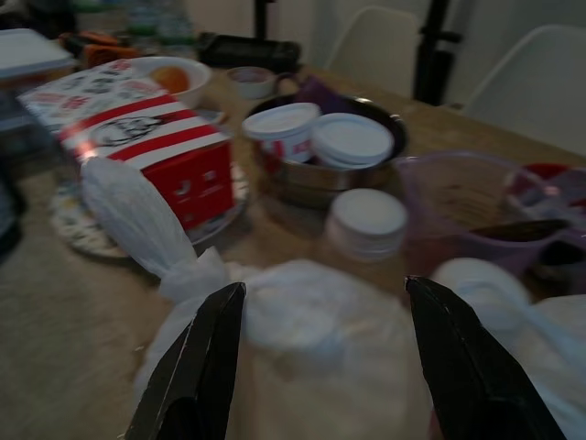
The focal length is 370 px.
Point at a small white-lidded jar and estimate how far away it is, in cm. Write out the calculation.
Location: (349, 141)
Endpoints: (311, 138), (393, 145)
Span in pixels = √((393 - 311)² + (145 - 138)²) = 82 px
Physical span ≈ 7.7 cm
Distance = focal length · physical span / span in pixels = 370 · 7.7 / 82 = 34.7 cm
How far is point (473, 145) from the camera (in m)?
0.540
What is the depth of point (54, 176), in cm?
40.8
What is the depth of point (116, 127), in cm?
31.2
